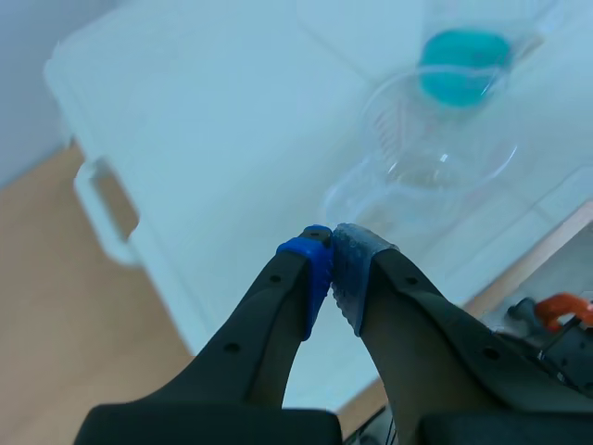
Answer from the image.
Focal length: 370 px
The width across the blue solution at <463, 69> works out to 6.8 cm.
